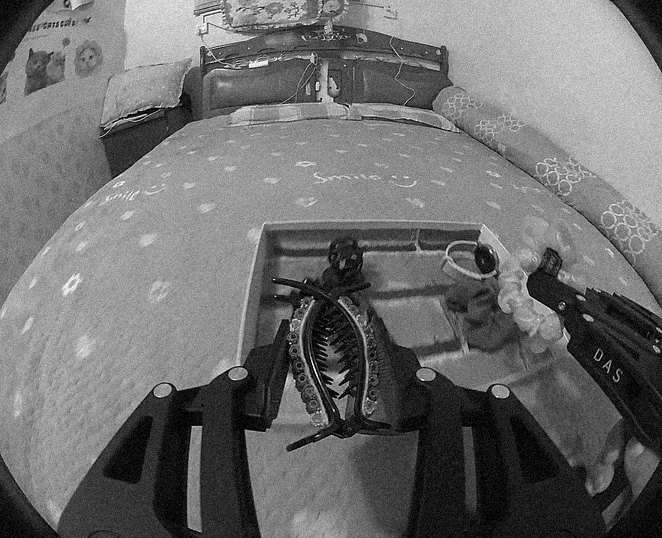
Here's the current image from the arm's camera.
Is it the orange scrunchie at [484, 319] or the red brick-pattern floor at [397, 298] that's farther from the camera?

red brick-pattern floor

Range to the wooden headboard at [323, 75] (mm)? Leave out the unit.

1333

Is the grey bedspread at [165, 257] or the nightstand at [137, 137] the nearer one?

grey bedspread

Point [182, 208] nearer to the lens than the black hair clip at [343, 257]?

No

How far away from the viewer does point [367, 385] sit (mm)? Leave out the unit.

90

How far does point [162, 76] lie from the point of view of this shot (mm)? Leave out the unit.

1025

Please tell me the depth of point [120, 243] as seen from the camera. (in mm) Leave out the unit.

334

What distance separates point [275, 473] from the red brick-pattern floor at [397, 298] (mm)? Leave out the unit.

211

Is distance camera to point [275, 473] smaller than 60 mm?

No

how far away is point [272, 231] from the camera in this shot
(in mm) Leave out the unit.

323

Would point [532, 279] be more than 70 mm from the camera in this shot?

Yes

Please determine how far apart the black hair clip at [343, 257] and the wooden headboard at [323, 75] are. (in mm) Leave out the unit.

1627

